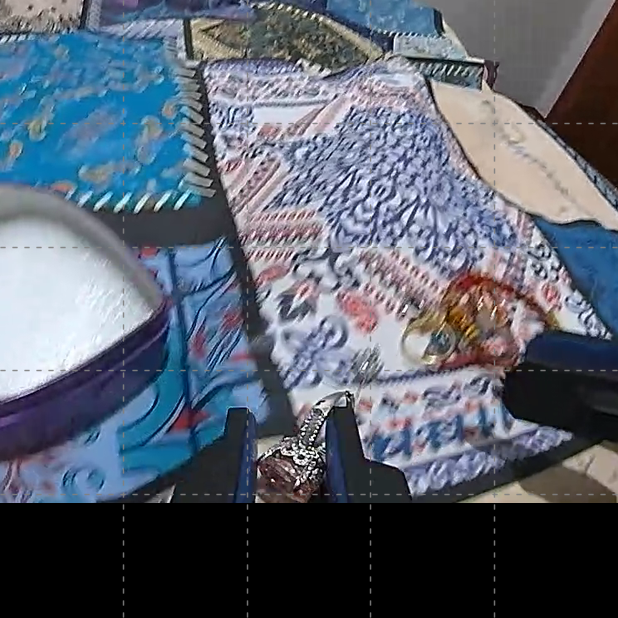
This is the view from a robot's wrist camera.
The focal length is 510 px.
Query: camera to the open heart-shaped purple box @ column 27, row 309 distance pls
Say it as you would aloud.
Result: sixteen centimetres
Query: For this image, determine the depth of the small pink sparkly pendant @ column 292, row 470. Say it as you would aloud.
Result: twelve centimetres
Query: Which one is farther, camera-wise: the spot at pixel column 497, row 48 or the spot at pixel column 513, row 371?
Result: the spot at pixel column 497, row 48
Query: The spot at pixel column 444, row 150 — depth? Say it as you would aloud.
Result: twenty-nine centimetres
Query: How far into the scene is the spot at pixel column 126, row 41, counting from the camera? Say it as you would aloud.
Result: forty centimetres
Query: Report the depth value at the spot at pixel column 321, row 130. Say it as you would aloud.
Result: twenty-nine centimetres
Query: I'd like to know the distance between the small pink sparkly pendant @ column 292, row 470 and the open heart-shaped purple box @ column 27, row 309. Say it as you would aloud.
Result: eleven centimetres
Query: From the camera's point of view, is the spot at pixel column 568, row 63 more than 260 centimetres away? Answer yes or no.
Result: no
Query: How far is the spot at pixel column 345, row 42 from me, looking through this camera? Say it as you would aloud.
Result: fifty-three centimetres
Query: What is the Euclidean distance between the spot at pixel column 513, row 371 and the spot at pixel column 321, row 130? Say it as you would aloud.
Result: twenty centimetres
